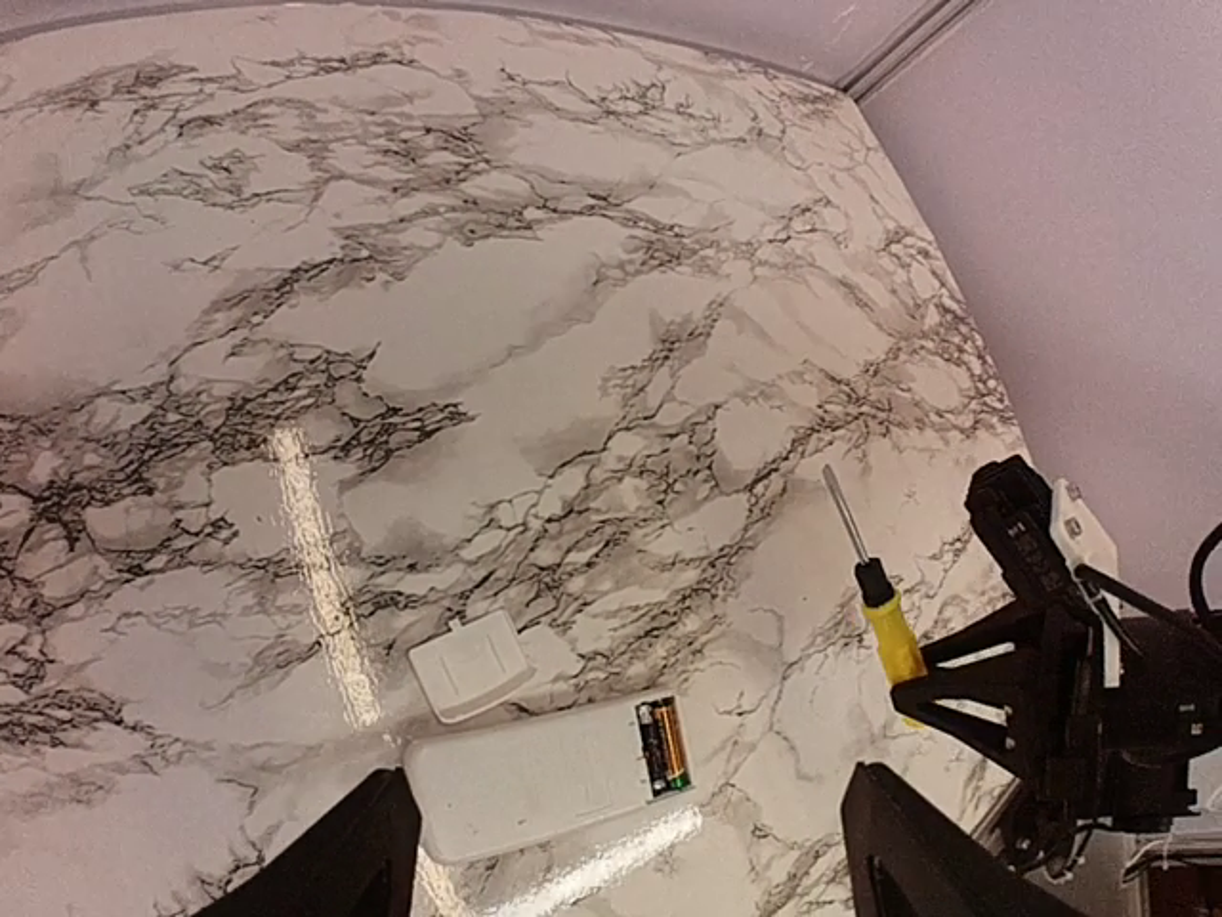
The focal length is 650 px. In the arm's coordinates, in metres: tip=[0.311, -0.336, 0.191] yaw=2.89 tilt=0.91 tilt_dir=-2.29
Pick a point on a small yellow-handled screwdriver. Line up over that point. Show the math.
Small yellow-handled screwdriver: at (881, 600)
Going straight down, the gripper lands at: (418, 742)
Error right in the image ≈ 0.172 m
Error up in the image ≈ 0.055 m
Image right, in the arm's axes = (cos(yaw), sin(yaw)) = (cos(2.89), sin(2.89)) = (-0.969, 0.249)
Image up, in the arm's axes = (-sin(yaw), cos(yaw)) = (-0.249, -0.969)
Move = error right · image right + error up · image up = 0.172 · (-0.969, 0.249) + 0.055 · (-0.249, -0.969) = (-0.180, -0.010) m
Goal = tip + move = (0.311, -0.336) + (-0.180, -0.010) = (0.131, -0.346) m
Length of the move = √((-0.180)² + (-0.010)²) = 0.180 m
Already lined up (within 0.02 m)? 0.180 ≥ 0.02, so no
